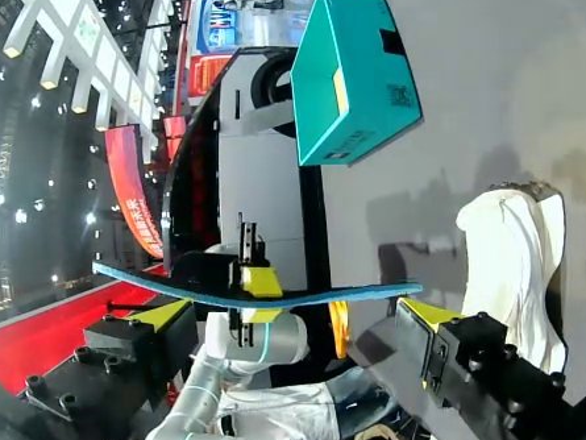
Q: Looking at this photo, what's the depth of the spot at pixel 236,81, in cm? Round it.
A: Around 267 cm
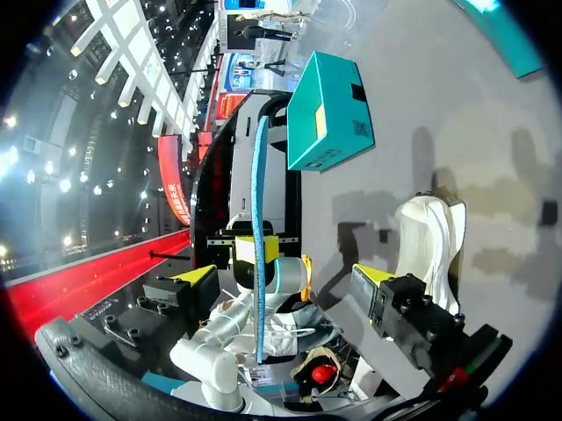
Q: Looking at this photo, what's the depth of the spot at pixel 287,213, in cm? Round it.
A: Around 273 cm
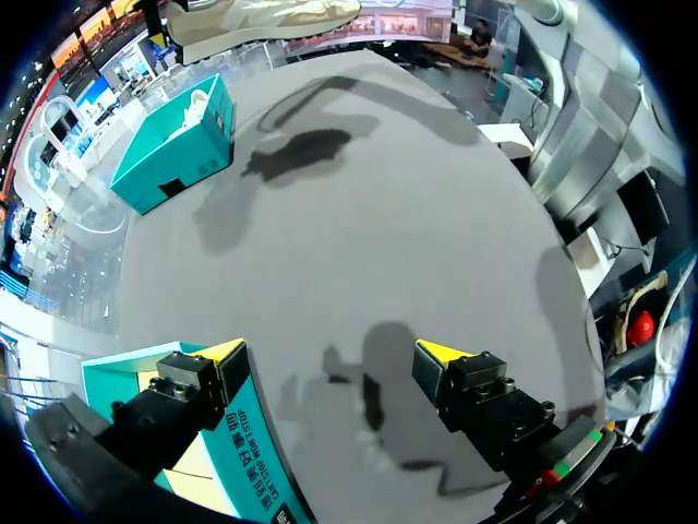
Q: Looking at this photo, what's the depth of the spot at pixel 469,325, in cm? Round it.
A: Around 28 cm
